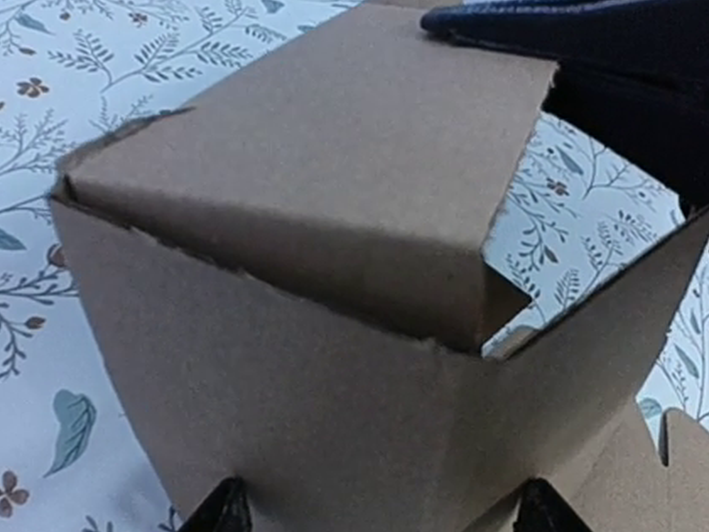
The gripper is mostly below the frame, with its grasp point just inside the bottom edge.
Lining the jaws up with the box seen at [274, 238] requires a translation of 0.5 in left and 2.3 in up.
